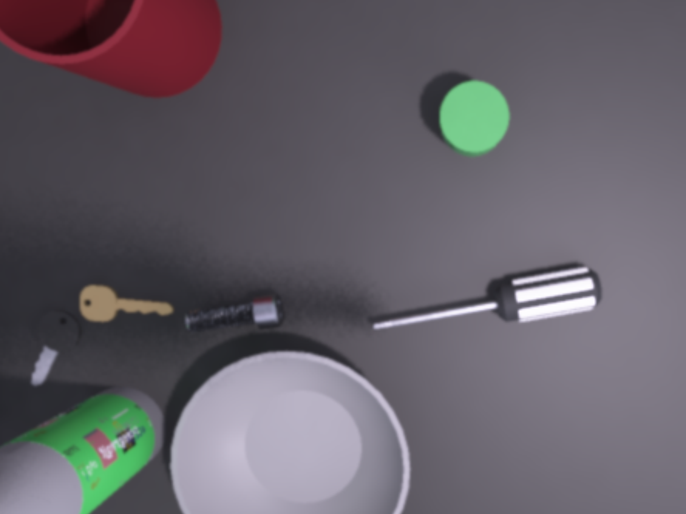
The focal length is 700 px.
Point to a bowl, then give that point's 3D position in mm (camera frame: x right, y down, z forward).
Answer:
[289, 465], at (-29, 116, 389)

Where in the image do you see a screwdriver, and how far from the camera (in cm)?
(529,298), 34.5 cm

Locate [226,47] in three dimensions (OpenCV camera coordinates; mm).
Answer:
(-58, -108, 380)

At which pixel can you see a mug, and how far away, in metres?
[91,0], 0.385 metres

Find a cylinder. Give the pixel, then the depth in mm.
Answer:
(473, 118), 331 mm

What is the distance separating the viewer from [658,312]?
355 millimetres

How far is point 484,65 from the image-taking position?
0.361m

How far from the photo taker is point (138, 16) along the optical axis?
294 millimetres

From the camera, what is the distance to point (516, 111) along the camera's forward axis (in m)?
0.360

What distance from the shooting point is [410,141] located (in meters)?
0.369

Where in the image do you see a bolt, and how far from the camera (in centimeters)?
(240, 315), 37.5 centimeters

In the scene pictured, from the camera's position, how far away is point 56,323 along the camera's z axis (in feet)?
1.324

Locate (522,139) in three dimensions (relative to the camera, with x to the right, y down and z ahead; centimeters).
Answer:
(9.5, -6.2, 36.0)

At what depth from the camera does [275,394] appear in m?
0.386

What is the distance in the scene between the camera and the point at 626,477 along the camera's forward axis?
1.197 feet

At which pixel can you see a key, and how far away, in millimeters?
(112, 303), 398 millimeters
